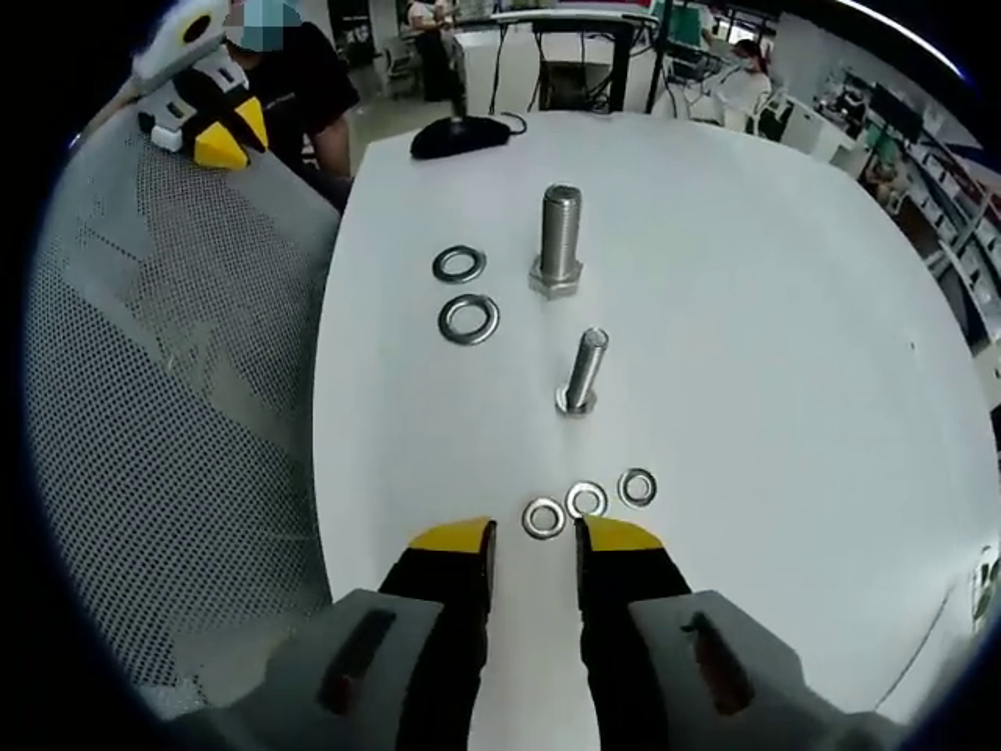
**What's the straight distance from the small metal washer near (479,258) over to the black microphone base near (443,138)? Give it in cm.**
19.0

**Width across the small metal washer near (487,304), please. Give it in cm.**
3.5

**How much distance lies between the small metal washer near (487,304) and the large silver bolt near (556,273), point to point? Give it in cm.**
4.4

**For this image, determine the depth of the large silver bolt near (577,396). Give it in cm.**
14.3

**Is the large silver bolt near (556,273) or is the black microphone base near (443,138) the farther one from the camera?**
black microphone base

